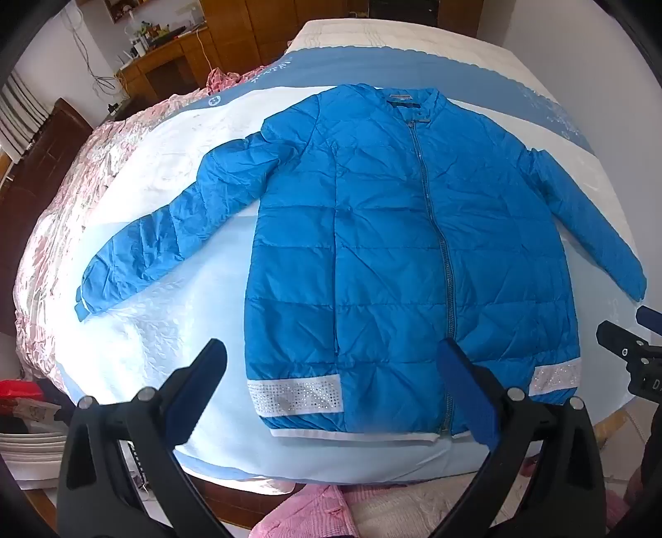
Checking: how far is the blue puffer jacket at pixel x=393, y=249 from my camera right now, in centimeters? Tell me briefly. -> 27.1cm from the camera.
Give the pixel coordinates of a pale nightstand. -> This image doesn't seem to have a pale nightstand in it.
